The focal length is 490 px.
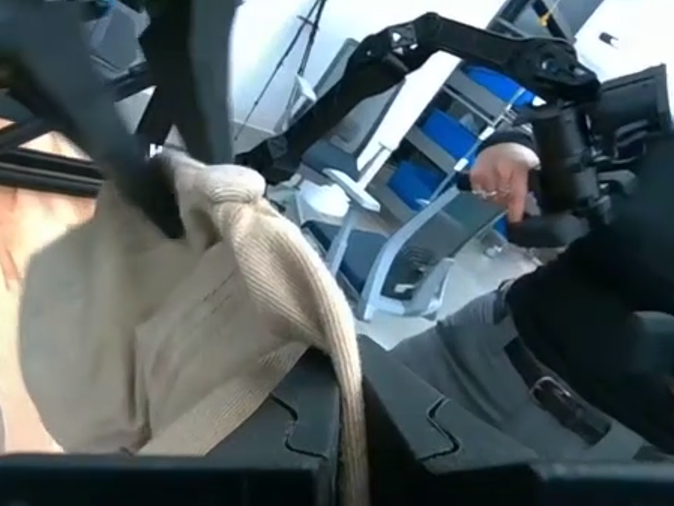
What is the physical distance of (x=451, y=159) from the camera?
157.18 inches

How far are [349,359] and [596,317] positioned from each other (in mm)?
567

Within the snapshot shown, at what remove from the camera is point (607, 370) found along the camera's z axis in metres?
0.560

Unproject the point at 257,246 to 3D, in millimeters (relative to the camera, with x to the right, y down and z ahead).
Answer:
(-17, -1, 104)

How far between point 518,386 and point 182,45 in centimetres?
57.0

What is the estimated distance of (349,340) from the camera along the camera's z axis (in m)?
0.090

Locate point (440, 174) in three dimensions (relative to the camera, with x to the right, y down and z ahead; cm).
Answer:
(79.9, -61.2, 394.1)

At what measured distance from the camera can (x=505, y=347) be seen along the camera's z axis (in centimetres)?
62.3

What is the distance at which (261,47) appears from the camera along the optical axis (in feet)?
12.077

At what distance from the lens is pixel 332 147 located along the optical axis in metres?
3.166

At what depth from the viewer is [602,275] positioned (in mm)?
575

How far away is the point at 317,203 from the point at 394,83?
2.353 m

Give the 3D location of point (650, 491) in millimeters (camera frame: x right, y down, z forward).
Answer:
(22, 17, 36)

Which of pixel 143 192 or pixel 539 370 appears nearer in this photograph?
pixel 143 192

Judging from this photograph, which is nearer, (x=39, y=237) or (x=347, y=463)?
(x=347, y=463)

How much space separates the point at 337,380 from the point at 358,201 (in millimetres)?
1721

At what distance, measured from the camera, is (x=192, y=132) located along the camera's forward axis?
17.0cm

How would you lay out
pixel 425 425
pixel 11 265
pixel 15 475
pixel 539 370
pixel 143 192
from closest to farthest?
1. pixel 15 475
2. pixel 425 425
3. pixel 143 192
4. pixel 11 265
5. pixel 539 370

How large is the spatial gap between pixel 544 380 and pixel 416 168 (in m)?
3.531

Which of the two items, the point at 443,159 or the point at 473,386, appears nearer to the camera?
the point at 473,386

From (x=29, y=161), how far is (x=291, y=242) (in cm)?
69.0

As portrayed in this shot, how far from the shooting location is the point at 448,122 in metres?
4.046

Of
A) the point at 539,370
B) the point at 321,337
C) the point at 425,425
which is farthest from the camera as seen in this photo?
the point at 539,370
